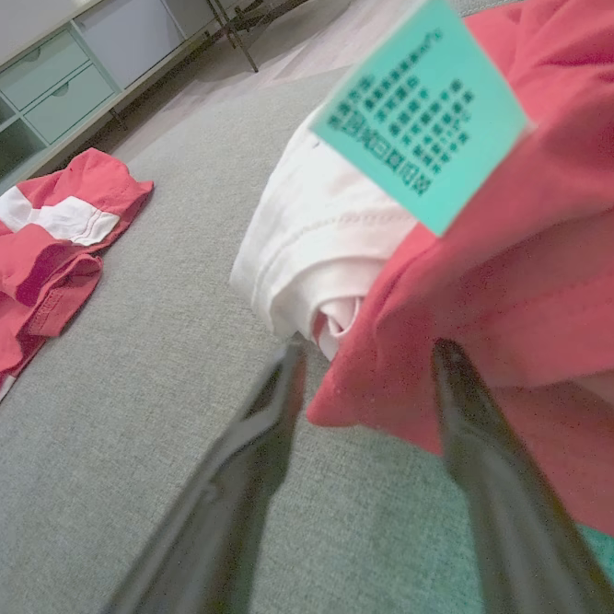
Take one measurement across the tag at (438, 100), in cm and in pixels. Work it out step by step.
True size ≈ 2.6 cm
Endpoints: (373, 181), (481, 48)
Size in pixels = sqrt((481 - 373)^2 + (181 - 48)^2) = 171 px
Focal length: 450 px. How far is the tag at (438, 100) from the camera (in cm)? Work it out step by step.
Distance from the camera = focal length * true size / size in pixels = 450 * 2.6 / 171 = 6.8 cm
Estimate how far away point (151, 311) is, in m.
0.24
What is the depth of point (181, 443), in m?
0.18
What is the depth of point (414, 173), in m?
0.07
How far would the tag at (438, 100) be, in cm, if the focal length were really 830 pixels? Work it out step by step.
Distance from the camera = focal length * true size / size in pixels = 830 * 2.6 / 171 = 12.6 cm
